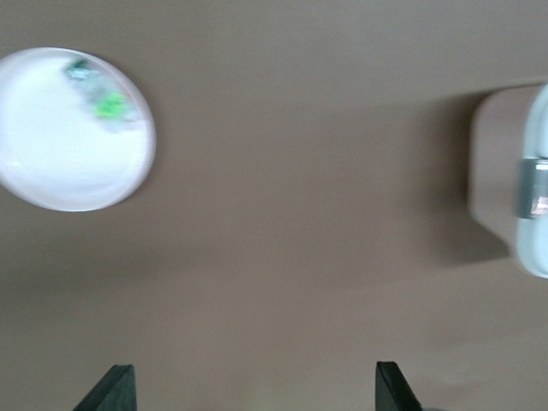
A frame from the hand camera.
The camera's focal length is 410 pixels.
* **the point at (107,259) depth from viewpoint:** 53.9 cm.
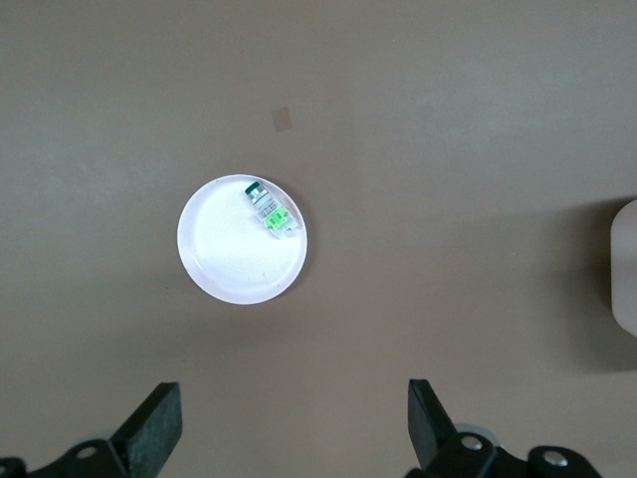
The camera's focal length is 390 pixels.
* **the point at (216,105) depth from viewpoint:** 53.4 cm.
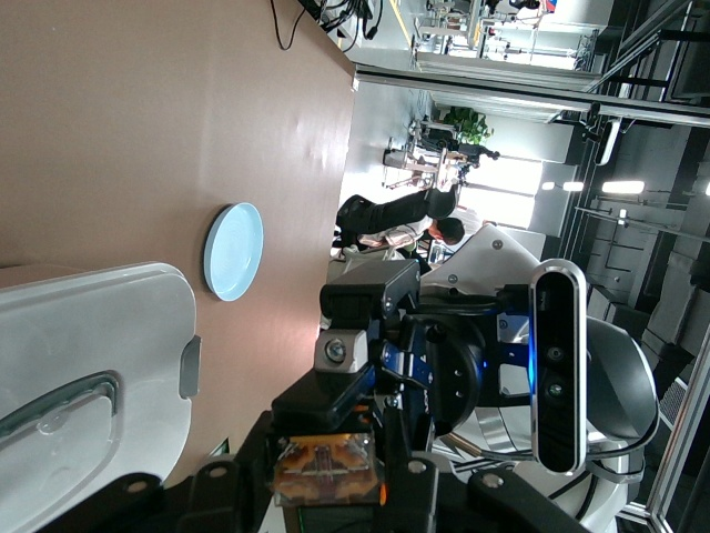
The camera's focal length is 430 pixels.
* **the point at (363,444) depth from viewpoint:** 14.9 cm.
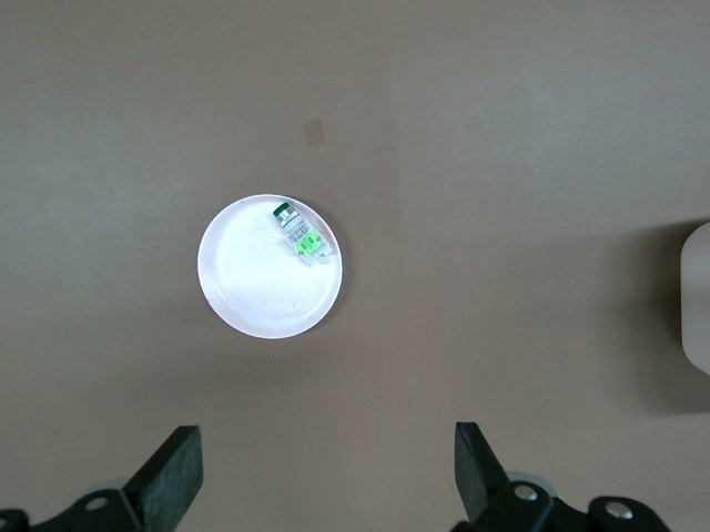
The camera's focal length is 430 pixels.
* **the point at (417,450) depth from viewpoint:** 59.0 cm.
